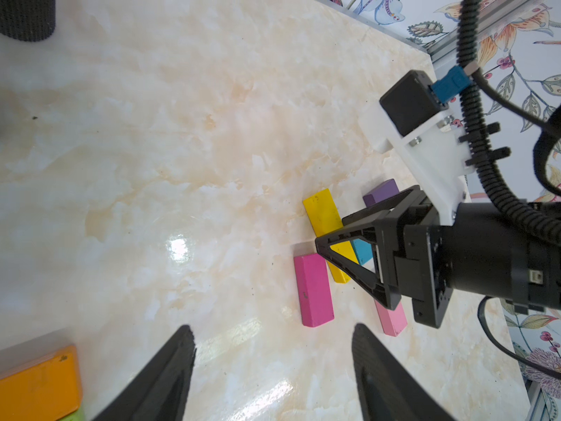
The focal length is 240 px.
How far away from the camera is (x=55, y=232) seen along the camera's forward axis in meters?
0.14

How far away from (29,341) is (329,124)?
314 mm

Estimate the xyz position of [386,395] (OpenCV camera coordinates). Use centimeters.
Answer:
(3.1, 5.1, 7.1)

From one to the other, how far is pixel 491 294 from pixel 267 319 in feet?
0.51

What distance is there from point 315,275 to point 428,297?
0.10 metres

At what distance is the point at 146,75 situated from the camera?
7.27 inches

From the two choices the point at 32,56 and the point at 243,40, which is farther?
the point at 243,40

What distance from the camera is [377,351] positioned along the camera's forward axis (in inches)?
3.12

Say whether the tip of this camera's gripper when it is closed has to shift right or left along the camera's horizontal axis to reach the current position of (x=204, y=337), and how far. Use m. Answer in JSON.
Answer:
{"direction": "left", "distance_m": 0.055}

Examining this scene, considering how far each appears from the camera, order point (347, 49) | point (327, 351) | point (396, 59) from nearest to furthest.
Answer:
point (327, 351)
point (347, 49)
point (396, 59)

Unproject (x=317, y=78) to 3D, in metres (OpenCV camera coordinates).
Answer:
(0.048, -0.161, 0.303)

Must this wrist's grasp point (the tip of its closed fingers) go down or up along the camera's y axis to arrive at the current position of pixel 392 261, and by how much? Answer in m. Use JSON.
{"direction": "up", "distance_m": 0.019}

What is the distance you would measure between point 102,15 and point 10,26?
6.1cm

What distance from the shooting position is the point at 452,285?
0.15m

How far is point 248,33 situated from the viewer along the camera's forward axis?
25.2 cm

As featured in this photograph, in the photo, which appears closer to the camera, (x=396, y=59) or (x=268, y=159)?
(x=268, y=159)

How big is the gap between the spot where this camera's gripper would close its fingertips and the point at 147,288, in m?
0.11

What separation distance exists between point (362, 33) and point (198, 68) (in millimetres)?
313

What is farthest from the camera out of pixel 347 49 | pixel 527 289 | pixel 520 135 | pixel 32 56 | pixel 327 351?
pixel 520 135

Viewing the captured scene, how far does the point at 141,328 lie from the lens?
15.6 cm

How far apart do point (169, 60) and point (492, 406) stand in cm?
63.7

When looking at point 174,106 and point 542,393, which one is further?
point 542,393

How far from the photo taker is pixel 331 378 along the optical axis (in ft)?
0.77

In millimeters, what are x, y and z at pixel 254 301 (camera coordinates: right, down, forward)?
(-23, 73, 203)

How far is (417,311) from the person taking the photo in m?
0.15

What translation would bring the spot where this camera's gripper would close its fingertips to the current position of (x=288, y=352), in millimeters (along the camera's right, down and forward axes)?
(9, 70, 116)

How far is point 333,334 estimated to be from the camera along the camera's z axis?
0.801ft
